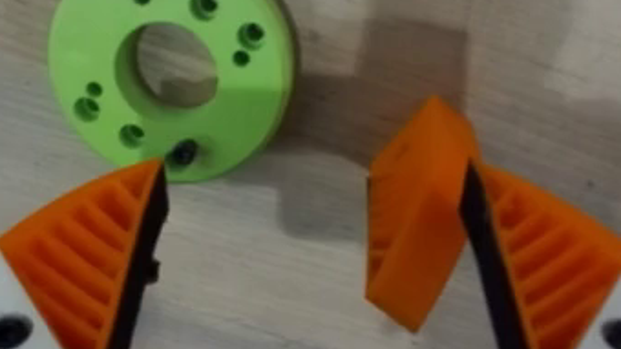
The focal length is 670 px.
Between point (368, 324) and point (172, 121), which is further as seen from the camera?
point (368, 324)

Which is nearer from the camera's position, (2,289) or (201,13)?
(2,289)

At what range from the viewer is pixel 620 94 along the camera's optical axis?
0.839ft

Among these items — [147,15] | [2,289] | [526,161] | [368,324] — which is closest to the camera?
[2,289]

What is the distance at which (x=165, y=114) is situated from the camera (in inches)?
10.13

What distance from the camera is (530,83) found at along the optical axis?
0.838 feet

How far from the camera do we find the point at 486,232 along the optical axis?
0.17m

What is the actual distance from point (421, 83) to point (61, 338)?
17.4 cm

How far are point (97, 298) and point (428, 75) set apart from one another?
0.16 metres

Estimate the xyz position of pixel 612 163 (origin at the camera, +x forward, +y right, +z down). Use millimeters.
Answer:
(267, 120, -4)

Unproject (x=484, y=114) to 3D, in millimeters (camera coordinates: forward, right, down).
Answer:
(261, 68, -24)

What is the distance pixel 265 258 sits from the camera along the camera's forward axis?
295 millimetres

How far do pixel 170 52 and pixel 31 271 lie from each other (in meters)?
0.14

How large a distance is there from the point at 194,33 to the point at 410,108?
89 mm

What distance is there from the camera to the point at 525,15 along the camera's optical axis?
245 millimetres

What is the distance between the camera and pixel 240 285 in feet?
0.99

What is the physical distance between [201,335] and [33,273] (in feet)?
0.61

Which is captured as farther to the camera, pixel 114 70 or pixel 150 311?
pixel 150 311

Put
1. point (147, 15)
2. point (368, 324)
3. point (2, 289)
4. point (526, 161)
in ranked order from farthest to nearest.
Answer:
point (368, 324) > point (526, 161) > point (147, 15) > point (2, 289)

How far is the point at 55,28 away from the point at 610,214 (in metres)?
0.23

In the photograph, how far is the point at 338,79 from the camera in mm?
260

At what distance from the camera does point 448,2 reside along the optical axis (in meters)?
0.24

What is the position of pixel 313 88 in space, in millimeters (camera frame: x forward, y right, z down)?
(262, 1, -34)
